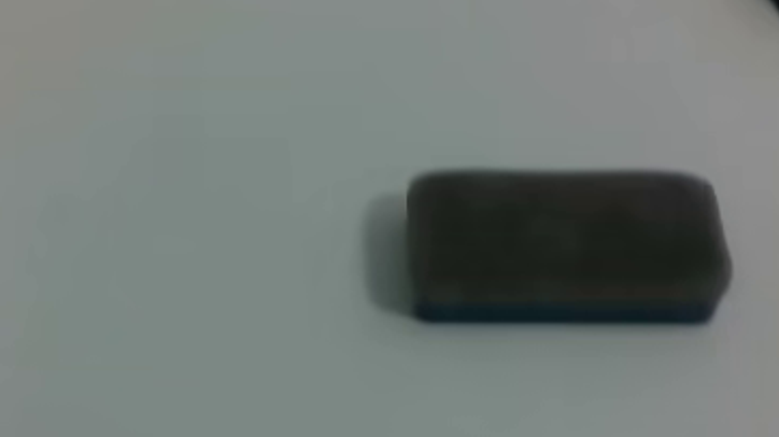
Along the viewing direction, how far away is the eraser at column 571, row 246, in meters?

Estimated at 0.462 m.

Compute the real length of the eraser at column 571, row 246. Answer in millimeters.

112 mm or so.

